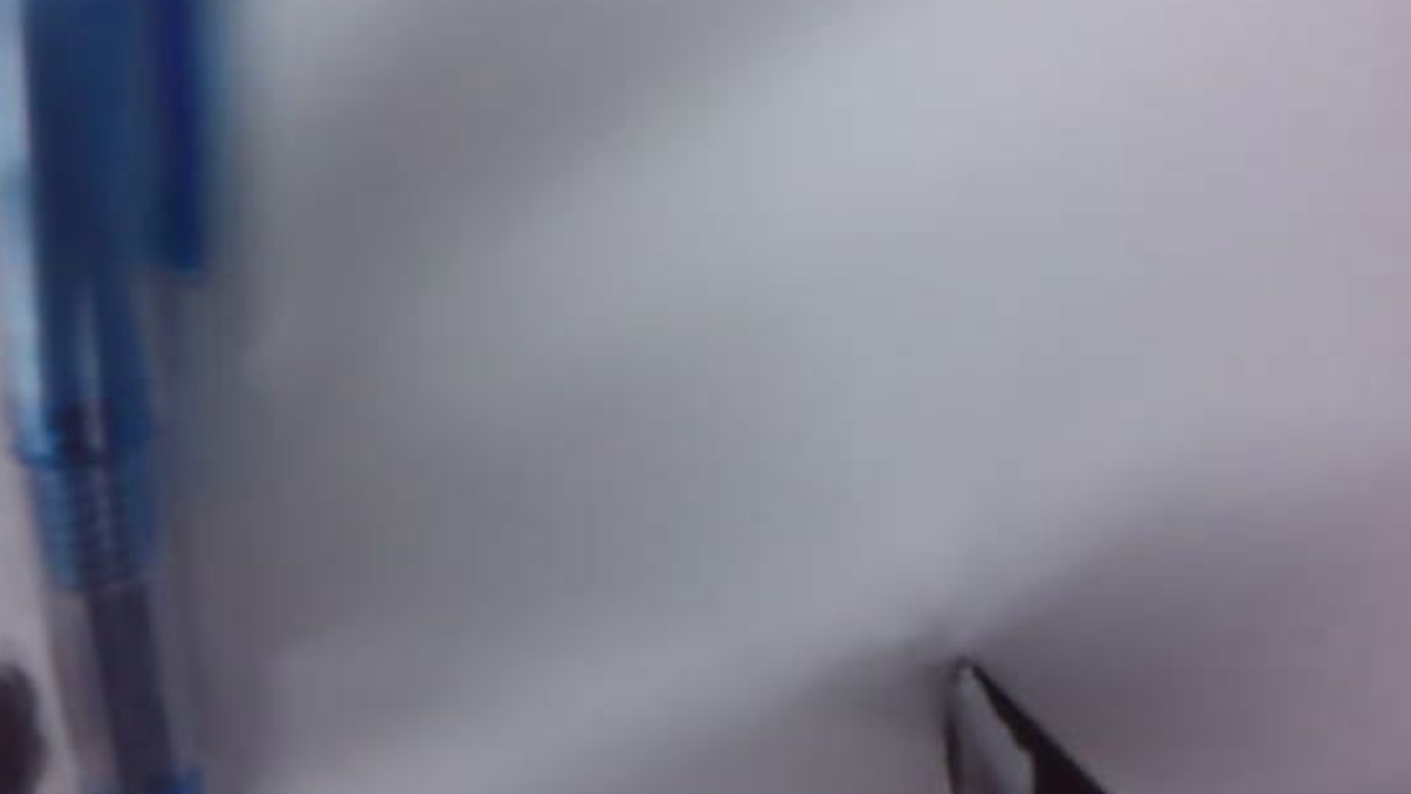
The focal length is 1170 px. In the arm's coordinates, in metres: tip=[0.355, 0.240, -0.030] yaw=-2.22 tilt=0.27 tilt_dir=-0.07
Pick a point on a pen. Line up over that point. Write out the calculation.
Pen: pixel (81, 53)
Going straight down, the gripper lands at: (522, 596)
Offset right in the picture ≈ -0.032 m
Offset up in the picture ≈ 0.049 m
Picture right, in the arm's axes = (cos(yaw), sin(yaw)) = (cos(-2.22), sin(-2.22)) = (-0.605, -0.797)
Picture up, in the arm's axes = (-sin(yaw), cos(yaw)) = (0.797, -0.605)
Move = offset right × picture right + offset up × picture up = -0.032 × (-0.605, -0.797) + 0.049 × (0.797, -0.605) = (0.058, -0.004) m
Goal = tip + move = (0.355, 0.240) + (0.058, -0.004) = (0.413, 0.236) m
Length of the move = √(0.058² + (-0.004)²) = 0.058 m
Already lined up (within 0.02 m)? 0.058 ≥ 0.02, so no
